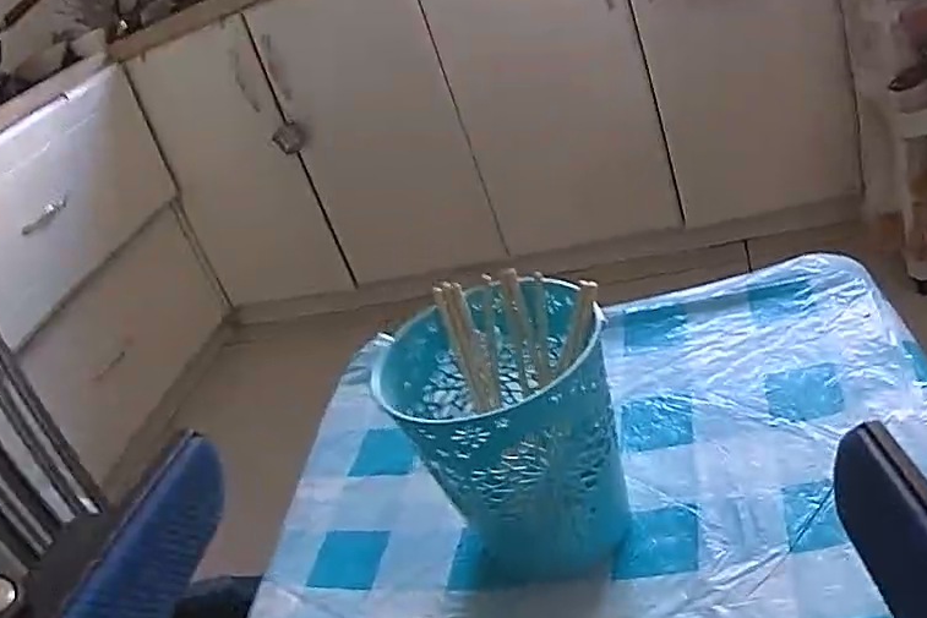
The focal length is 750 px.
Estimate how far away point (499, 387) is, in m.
0.461
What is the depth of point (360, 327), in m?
1.655
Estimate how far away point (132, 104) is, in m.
1.502
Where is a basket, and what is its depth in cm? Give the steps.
Location: (533, 480)
Edges: (417, 454), (615, 427)
Span in the image = sqrt((615 - 417)**2 + (454 - 427)**2) = 200 px
True span ~ 11.2 cm
Depth = focal length * true span / span in the image = 750 * 11.2 / 200 = 42.0 cm
